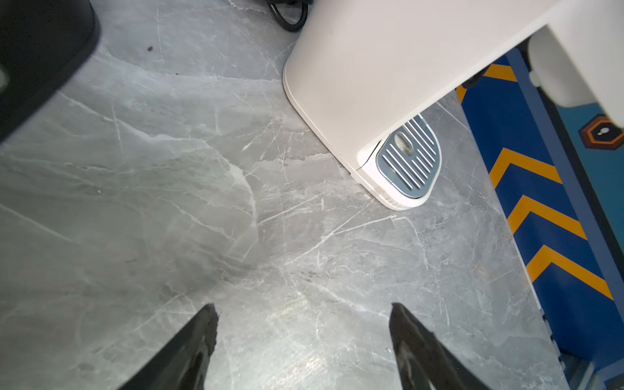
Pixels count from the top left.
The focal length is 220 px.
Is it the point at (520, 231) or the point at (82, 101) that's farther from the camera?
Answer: The point at (520, 231)
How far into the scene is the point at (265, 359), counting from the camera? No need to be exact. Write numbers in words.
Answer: Sixteen centimetres
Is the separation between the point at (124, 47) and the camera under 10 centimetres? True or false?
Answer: False
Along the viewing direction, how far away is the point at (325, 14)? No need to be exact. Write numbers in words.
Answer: Fifteen centimetres
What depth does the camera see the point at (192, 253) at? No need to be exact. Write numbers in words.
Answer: Sixteen centimetres
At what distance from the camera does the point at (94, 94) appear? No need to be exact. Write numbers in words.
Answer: Sixteen centimetres
